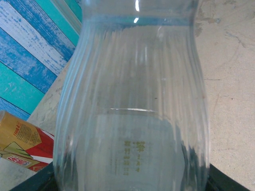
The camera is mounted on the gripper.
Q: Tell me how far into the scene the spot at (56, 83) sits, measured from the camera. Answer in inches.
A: 23.7 in.
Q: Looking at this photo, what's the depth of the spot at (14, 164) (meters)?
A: 0.397 m.
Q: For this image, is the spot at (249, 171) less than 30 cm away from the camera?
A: Yep.
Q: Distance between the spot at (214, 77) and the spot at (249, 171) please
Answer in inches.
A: 5.9 in.
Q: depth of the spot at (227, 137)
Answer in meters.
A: 0.198 m.
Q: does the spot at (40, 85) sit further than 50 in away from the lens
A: Nope.
